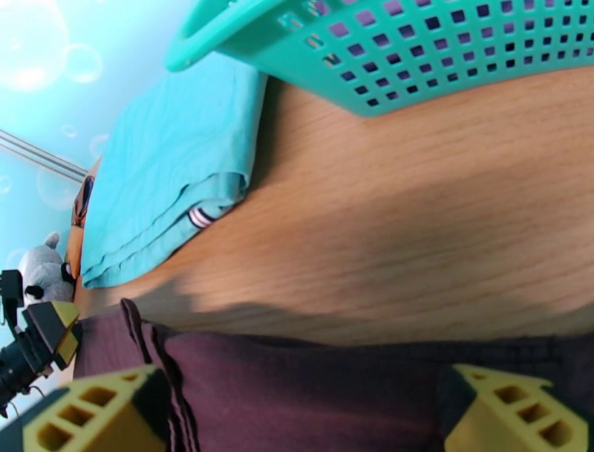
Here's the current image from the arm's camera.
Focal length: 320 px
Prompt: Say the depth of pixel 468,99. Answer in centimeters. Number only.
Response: 13.1

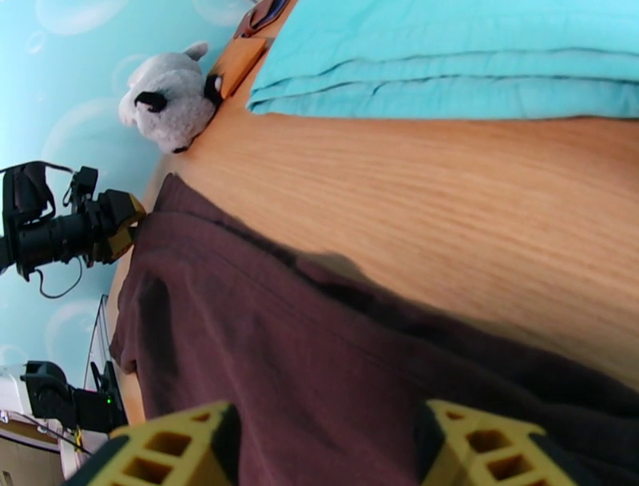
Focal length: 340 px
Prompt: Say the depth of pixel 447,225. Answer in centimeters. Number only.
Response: 13.7

